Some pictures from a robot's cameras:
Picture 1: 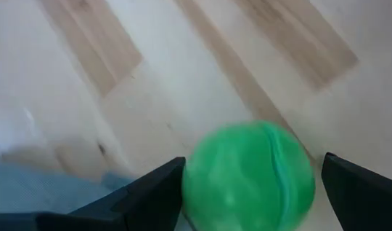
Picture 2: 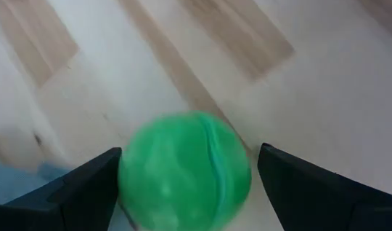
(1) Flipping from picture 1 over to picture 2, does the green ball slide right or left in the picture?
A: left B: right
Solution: A
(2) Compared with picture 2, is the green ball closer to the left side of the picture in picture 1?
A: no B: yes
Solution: A
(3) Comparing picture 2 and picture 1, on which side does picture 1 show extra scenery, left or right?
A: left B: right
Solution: A
